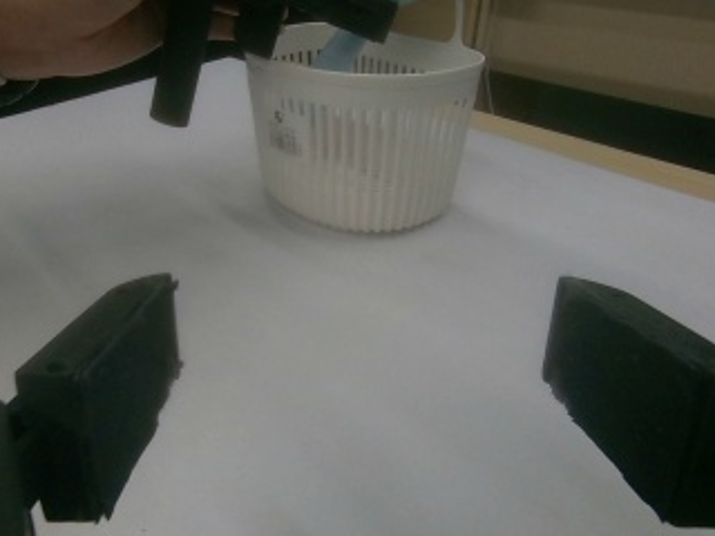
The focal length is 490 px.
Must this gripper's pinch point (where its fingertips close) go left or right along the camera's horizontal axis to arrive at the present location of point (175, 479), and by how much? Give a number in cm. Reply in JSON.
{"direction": "left", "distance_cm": 7.5}

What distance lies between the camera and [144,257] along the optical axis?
0.314 metres

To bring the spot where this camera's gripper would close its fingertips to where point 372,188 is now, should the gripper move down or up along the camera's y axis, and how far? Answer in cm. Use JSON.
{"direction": "up", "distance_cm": 5.7}

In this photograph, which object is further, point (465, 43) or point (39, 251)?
point (465, 43)

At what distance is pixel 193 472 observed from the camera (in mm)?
199

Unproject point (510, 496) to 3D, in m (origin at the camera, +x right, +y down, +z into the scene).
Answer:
(0.060, 0.091, 0.198)

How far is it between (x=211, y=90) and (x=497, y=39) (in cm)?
145.8

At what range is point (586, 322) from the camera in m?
0.090

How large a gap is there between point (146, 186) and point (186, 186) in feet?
0.111

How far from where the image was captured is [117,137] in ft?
1.512

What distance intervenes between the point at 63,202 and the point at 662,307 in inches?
16.53

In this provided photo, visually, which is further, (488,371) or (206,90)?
(206,90)

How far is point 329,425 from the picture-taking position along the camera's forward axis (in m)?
0.220

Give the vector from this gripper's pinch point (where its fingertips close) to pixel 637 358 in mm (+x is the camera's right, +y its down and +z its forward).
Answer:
(44, 8, -34)

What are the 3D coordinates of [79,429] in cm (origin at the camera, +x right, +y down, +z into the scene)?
(-3.6, 2.1, 6.1)

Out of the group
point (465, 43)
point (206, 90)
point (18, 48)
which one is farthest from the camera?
point (465, 43)

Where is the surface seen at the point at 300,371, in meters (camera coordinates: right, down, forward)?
(-0.029, 0.053, 0.244)

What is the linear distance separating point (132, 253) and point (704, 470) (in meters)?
0.320

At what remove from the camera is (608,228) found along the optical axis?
1.167ft

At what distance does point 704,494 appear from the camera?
0.073 metres

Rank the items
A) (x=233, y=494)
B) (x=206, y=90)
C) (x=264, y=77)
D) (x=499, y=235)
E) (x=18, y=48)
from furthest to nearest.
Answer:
(x=206, y=90)
(x=499, y=235)
(x=264, y=77)
(x=18, y=48)
(x=233, y=494)

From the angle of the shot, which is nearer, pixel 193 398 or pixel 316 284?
pixel 193 398

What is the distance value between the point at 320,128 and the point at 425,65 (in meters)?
0.116

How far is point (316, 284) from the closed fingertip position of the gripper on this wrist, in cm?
18.7

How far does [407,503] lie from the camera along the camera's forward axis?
0.637 ft

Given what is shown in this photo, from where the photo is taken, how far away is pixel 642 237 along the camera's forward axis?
1.143ft

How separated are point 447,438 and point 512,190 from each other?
0.780 feet
